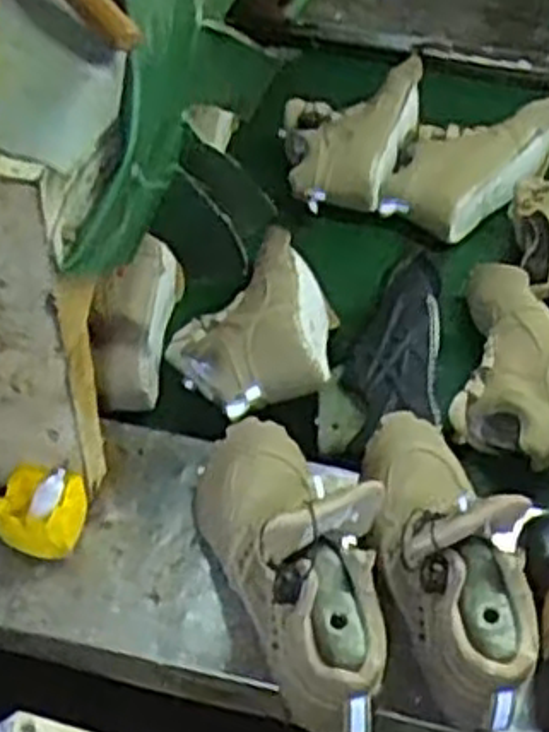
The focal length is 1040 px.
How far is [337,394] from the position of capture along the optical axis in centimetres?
100.3

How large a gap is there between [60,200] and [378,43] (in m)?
0.932

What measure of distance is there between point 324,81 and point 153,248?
578mm

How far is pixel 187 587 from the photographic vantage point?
2.799 ft

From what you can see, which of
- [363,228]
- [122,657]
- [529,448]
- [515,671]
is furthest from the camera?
[363,228]

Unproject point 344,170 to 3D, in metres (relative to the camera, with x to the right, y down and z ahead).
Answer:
(0.084, -0.233, 1.272)

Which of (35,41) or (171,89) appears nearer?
(35,41)

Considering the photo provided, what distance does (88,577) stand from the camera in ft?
2.821

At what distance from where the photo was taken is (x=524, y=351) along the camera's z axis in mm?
1007

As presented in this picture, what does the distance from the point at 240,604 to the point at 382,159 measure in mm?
632

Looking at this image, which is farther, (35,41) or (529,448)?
(529,448)

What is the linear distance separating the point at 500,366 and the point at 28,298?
1.584ft

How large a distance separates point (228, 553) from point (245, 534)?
0.039m

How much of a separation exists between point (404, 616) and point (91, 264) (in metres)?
0.373

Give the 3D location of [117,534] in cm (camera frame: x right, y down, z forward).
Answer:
(-13.5, 14.5, 88.7)

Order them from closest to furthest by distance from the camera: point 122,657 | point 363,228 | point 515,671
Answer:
point 515,671 < point 122,657 < point 363,228

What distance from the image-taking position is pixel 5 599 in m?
0.838

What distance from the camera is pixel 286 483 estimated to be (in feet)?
2.873

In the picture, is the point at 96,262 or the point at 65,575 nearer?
the point at 96,262

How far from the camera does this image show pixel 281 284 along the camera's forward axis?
1045 mm

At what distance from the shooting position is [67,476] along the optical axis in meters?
0.843

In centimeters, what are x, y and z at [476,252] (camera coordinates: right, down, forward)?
(24.0, -13.4, 124.6)

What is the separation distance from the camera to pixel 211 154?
0.899 meters
